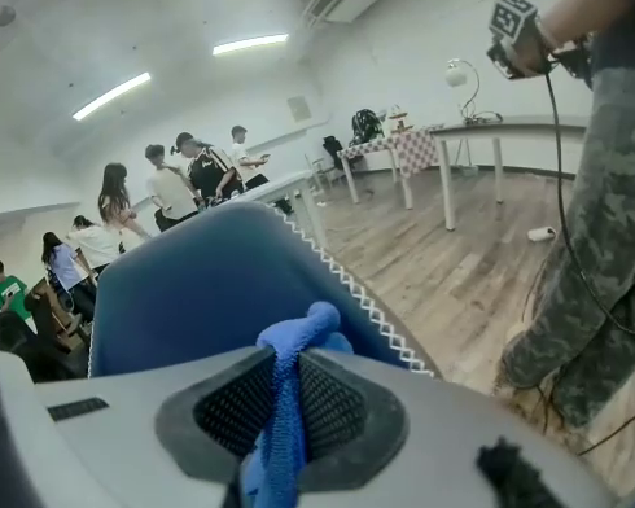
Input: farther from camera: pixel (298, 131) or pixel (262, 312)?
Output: I think pixel (298, 131).
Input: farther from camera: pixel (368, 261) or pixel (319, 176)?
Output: I think pixel (319, 176).
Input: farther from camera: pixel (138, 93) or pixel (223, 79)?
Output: I think pixel (223, 79).
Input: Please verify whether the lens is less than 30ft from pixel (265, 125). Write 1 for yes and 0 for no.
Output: 1
